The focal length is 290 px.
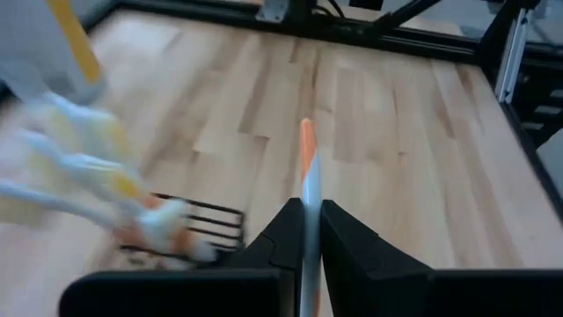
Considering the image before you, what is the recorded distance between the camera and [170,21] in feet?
1.815

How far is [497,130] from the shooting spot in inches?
16.98

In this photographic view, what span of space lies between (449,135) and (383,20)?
0.262m

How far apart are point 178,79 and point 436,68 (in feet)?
1.518

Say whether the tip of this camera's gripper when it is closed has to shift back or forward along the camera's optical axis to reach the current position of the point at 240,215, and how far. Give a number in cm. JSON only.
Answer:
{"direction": "forward", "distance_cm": 18.9}

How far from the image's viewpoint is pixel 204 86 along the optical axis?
43.8 centimetres

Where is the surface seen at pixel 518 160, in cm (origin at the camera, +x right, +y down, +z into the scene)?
(32.9, 0.0, 39.5)

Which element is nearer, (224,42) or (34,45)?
(34,45)

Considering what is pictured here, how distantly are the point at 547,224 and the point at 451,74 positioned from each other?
303mm

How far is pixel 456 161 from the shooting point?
384 millimetres

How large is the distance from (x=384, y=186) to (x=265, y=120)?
183mm

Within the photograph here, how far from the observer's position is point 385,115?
43.2 cm

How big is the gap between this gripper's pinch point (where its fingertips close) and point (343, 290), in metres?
0.040

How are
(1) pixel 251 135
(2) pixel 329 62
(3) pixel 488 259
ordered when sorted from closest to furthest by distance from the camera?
(3) pixel 488 259 → (1) pixel 251 135 → (2) pixel 329 62

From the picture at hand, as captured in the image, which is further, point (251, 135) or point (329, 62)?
point (329, 62)

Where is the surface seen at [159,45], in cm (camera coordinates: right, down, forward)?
(-21.9, -20.3, 49.8)

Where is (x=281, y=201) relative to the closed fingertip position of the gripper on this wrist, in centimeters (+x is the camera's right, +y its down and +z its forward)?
(-1.2, 2.6, 21.2)

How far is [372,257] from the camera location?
63 millimetres

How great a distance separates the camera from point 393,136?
40.5cm

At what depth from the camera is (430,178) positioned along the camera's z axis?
0.362 meters

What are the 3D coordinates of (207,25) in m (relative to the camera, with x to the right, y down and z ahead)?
(-0.150, -0.264, 0.555)

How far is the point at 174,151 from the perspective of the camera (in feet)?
1.156

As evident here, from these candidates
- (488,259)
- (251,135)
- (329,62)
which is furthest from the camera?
(329,62)

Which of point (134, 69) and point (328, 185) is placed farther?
point (134, 69)

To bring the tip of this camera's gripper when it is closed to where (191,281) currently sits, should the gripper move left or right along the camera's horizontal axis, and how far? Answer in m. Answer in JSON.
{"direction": "left", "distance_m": 0.021}

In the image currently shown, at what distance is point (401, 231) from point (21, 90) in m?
0.487

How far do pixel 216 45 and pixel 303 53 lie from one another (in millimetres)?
158
